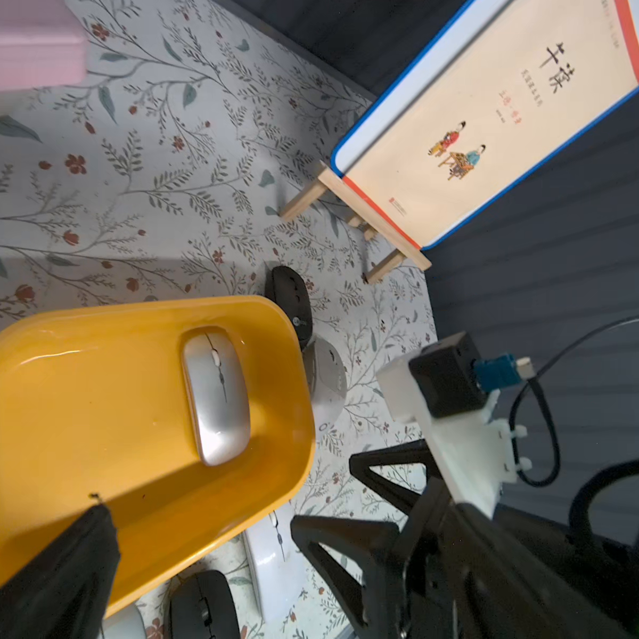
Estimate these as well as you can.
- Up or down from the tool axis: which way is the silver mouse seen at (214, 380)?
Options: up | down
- down
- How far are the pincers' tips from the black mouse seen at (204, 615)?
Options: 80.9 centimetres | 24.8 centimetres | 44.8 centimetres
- 24.8 centimetres
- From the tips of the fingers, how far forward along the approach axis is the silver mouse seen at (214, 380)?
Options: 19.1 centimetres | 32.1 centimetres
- 19.1 centimetres
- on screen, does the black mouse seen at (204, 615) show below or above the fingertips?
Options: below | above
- below
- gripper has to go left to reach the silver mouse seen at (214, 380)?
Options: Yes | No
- Yes
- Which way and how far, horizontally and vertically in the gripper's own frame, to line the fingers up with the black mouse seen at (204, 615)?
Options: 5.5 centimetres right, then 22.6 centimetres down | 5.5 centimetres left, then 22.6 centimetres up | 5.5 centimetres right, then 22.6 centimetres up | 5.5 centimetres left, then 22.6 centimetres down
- 5.5 centimetres left, then 22.6 centimetres down
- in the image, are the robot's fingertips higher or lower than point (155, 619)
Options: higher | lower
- higher
